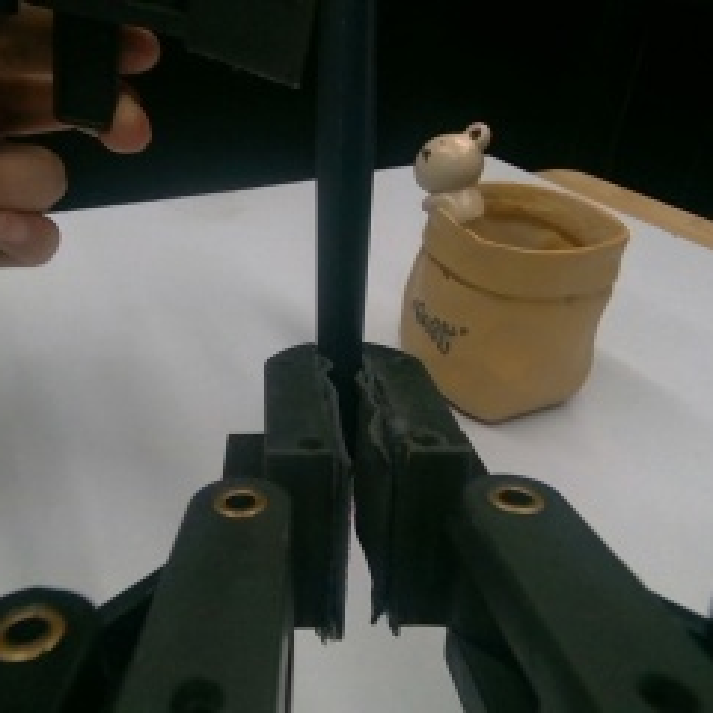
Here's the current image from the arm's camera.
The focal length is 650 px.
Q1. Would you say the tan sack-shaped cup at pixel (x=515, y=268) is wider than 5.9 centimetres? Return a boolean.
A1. true

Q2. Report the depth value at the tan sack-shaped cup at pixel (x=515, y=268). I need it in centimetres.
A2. 22.6

